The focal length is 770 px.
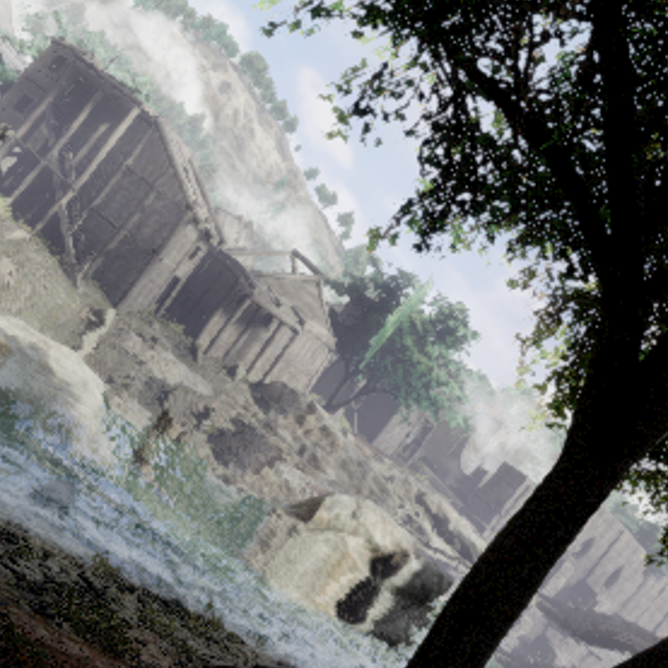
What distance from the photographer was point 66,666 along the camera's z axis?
19.5 ft

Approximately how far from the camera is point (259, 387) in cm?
4695

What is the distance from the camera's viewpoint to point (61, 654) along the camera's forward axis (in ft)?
20.2

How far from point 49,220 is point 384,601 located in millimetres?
24795

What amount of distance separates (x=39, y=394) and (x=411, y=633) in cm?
1762

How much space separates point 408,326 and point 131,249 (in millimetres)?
24837

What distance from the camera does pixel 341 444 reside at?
44.0 m

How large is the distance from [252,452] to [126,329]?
29.1ft

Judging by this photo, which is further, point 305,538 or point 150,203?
point 150,203

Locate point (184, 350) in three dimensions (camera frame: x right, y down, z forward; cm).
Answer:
(-852, 102, 4196)

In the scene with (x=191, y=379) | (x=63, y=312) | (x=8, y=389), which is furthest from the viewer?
(x=191, y=379)

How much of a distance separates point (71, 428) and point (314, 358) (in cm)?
3377

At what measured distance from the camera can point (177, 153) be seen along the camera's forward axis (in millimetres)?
42922

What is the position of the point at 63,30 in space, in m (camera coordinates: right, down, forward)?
(-17.10, -18.90, 46.76)

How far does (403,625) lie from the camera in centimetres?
2939

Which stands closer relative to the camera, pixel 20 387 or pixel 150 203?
pixel 20 387

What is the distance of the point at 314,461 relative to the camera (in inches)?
1692

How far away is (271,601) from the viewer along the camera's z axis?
20.5m

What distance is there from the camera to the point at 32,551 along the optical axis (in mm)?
9340

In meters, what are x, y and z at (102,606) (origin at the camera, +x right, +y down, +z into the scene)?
(-2.54, 2.97, 8.00)

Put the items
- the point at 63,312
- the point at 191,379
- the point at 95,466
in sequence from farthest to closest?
the point at 191,379
the point at 63,312
the point at 95,466

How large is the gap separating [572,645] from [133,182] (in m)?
46.2

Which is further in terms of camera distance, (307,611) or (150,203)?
(150,203)
